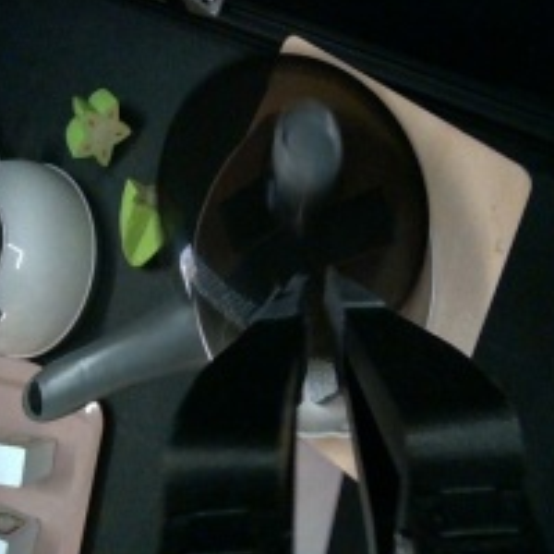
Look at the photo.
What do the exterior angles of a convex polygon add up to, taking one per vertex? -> They always add up to 360 degrees.
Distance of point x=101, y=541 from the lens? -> about 366 mm
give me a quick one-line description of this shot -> A black gripper hangs over a dark round pan with a grey handle on a tan board, with green star-shaped pieces, a pale rounded dish and a pink tray to the left.
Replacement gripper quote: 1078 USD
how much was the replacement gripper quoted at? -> The replacement gripper was quoted at 1078 USD.
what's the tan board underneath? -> The tan board is underneath the round dark pan.
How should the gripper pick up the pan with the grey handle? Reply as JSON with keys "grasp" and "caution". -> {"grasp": "close the jaws around the long handle", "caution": "keep the pan level while lifting so nothing on it slides off"}
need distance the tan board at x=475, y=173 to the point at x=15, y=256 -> about 312 mm
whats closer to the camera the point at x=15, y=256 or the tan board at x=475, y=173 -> the tan board
